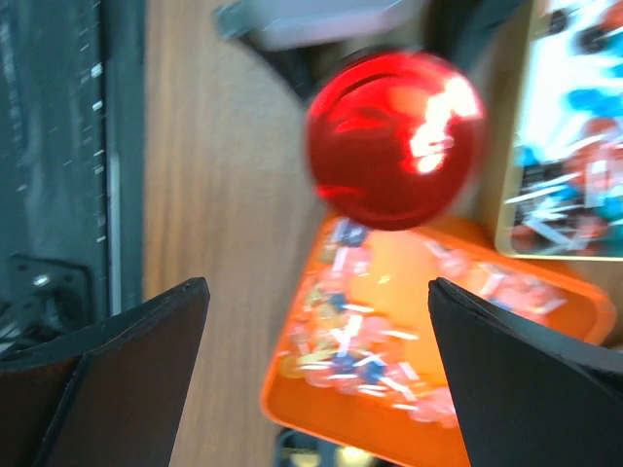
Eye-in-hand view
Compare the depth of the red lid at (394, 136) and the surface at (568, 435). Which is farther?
the red lid at (394, 136)
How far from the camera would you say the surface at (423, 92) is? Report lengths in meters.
0.123 m
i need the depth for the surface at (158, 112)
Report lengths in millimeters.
271 mm
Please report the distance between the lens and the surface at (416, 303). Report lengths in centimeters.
30.2 cm
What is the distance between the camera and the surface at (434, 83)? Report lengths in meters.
0.122 m
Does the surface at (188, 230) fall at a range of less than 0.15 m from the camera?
no
